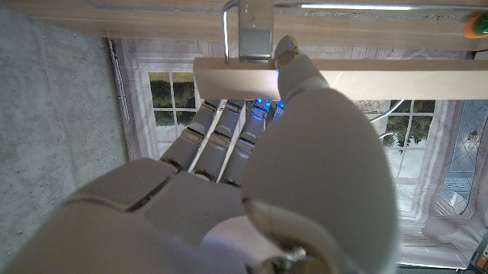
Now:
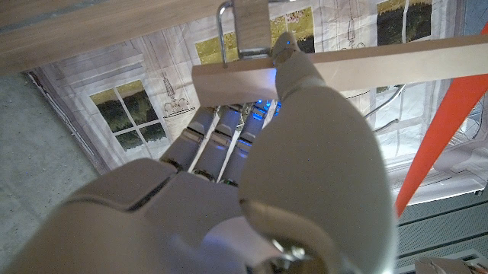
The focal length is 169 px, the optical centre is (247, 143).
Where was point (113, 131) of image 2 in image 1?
[154, 106]
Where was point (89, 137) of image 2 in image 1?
[132, 104]
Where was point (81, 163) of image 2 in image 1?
[115, 124]
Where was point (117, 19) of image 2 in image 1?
[206, 24]
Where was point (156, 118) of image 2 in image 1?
[194, 107]
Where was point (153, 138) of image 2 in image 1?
[184, 123]
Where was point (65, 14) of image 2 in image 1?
[183, 12]
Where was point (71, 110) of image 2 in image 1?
[128, 78]
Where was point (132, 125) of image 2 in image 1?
[171, 107]
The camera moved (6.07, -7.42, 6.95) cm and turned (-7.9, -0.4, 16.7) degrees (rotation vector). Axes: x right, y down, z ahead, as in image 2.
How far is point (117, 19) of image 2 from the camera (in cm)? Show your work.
In image 1: (206, 24)
Lens distortion: small, but non-square pixels can throw off triangulation
Estimated depth ≈ 31.2 cm
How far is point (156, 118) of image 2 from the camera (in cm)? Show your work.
In image 1: (194, 107)
Lens distortion: small
Without the rotation = (194, 107) rotated by (7.9, 0.4, -16.7) degrees = (182, 100)
Disparity in x = 182 - 156 = 26 px
Pixels from centre = 182 - 247 = -65 px
Depth = (focal length × move right - pixels from centre × move ahead) / disparity = (169 × 6.07 - (-65) × 6.95) / 26 = (1025.83 - (-451.75)) / 26 = 1477.58 / 26 = 56.8 cm
